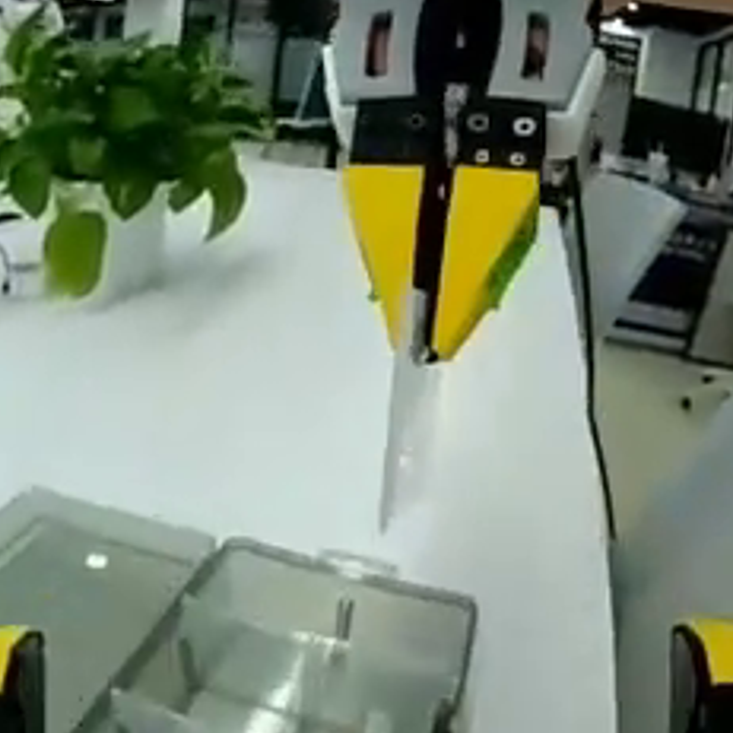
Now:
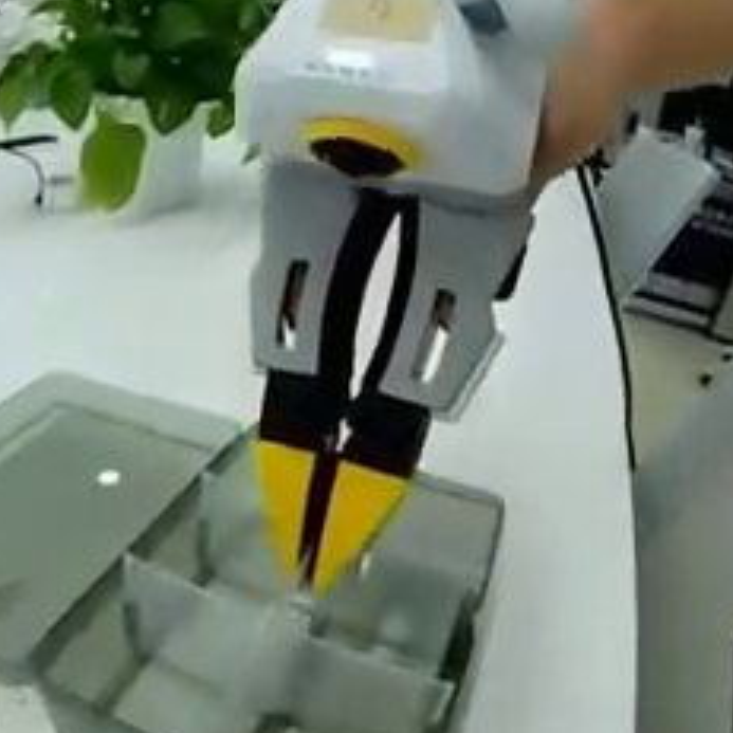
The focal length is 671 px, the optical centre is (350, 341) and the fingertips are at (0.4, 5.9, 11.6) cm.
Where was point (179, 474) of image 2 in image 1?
[159, 595]
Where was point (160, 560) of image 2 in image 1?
[142, 688]
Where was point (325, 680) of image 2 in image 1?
out of view
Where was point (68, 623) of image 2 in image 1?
out of view
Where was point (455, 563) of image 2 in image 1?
[431, 665]
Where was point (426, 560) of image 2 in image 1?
[403, 662]
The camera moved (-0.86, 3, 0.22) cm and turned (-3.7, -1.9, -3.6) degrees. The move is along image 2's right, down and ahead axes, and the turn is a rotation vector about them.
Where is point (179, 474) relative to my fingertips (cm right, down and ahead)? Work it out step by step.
Match in image 1: (159, 595)
Lens distortion: too large to triangulate
Estimated depth ≈ 28.3 cm
Right of the camera ≈ -7.5 cm
Down from the camera ≈ 5.8 cm
From the fingertips = (right, down, depth) - fingertips = (-7.5, 5.8, 28.3) - (0.4, 5.9, 11.6) = (-7.9, -0.1, 16.7) cm
If I closed now, would that point be between the fingertips? no
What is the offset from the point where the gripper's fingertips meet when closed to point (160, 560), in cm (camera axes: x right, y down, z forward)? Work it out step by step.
Match in image 1: (142, 688)
Lens distortion: too large to triangulate
Estimated depth ≈ 23.2 cm
Right of the camera ≈ -7.1 cm
Down from the camera ≈ 8.1 cm
From the fingertips = (right, down, depth) - fingertips = (-7.1, 8.1, 23.2) - (0.4, 5.9, 11.6) = (-7.5, 2.2, 11.6) cm
If I closed now, would that point be between the fingertips? no
